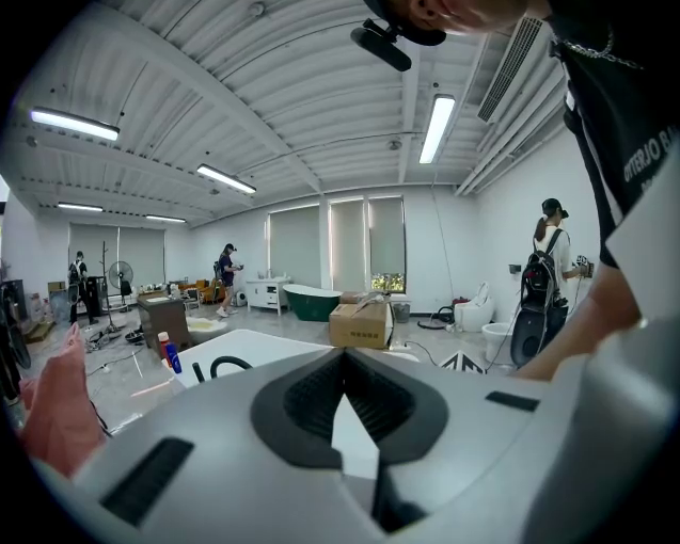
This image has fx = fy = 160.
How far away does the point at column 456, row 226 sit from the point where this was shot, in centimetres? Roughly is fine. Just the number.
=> 282
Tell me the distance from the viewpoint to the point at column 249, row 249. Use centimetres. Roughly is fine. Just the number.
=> 421
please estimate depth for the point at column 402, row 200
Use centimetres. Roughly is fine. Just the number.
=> 315
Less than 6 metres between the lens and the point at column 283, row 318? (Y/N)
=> Y.
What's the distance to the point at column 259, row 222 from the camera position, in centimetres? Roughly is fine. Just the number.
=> 409
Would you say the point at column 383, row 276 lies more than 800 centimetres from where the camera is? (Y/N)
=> N.
